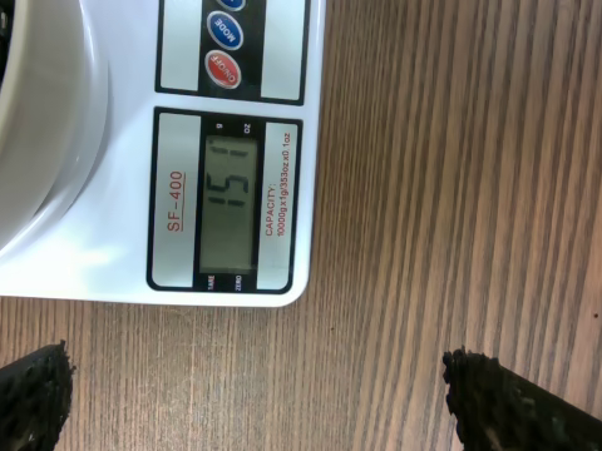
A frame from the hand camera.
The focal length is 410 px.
Is the scale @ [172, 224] rightward of where the gripper currently is? True or false?
Answer: false
how far should the hand go to the side and up or down to be in front of the white bowl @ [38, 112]
(in mm)
Answer: left: 46 mm / up: 57 mm
Vertically, in the tool's frame, how far is it from the tool tip's line to the scale, in mm?
Answer: up: 6 mm
how far ahead of the gripper tips is the white bowl along its axis
(in mm)
Answer: 13 mm
